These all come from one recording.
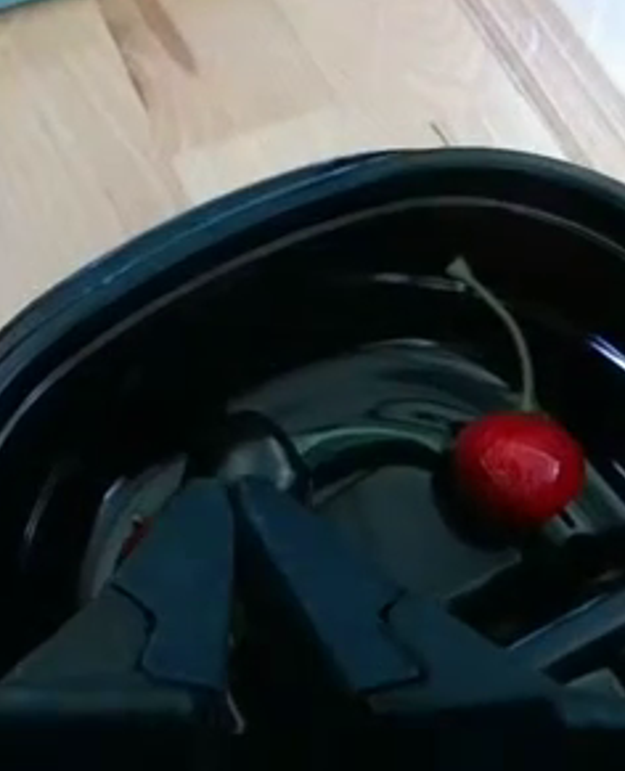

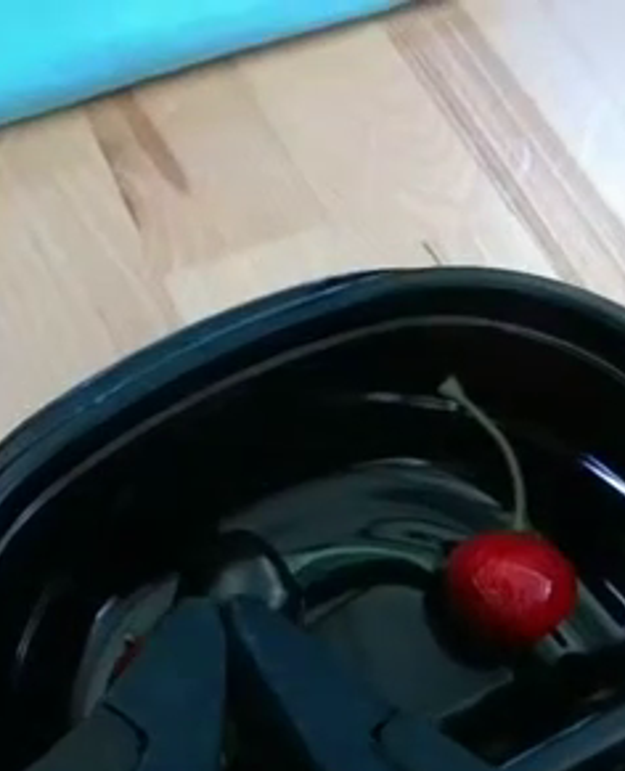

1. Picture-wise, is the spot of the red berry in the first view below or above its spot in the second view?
above
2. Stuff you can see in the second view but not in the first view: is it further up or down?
up
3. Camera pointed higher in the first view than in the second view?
no
